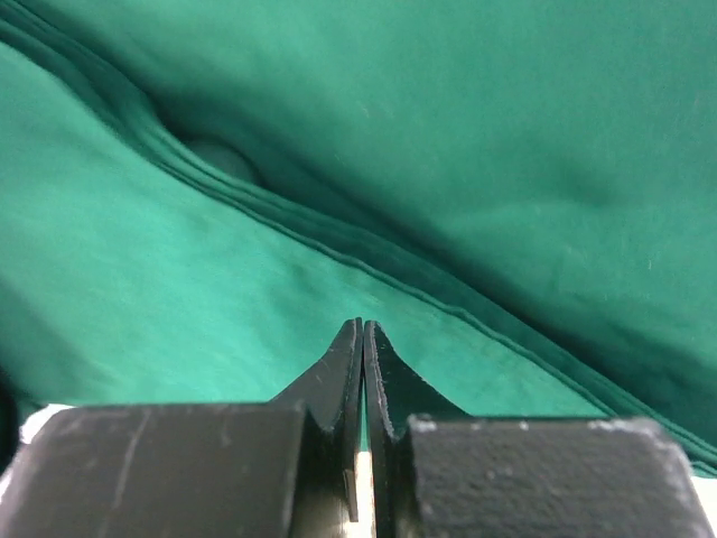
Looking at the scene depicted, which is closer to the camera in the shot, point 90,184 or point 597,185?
point 597,185

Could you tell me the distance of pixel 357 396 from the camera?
89 millimetres

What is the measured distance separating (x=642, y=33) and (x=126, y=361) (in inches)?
10.22

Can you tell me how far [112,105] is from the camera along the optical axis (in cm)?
17.1

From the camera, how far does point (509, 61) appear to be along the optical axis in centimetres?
13.4

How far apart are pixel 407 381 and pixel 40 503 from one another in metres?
0.070

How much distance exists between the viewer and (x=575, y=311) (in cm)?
18.4

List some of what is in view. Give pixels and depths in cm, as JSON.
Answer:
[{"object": "green folds", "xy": [448, 135], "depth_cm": 15.4}]

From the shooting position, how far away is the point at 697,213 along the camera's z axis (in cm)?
14.4

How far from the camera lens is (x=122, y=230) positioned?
0.193 meters

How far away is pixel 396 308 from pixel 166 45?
0.137 m

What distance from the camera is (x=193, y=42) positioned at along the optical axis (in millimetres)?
161

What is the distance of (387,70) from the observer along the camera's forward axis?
0.147 metres

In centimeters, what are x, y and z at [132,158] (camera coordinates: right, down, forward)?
(-9.4, -4.7, 17.5)

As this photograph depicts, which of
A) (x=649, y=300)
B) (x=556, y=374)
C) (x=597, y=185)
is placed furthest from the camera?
(x=556, y=374)

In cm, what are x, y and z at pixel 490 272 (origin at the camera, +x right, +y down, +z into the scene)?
(5.2, -0.1, 18.6)

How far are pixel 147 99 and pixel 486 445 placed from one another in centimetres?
19.8

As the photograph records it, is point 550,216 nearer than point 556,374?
Yes
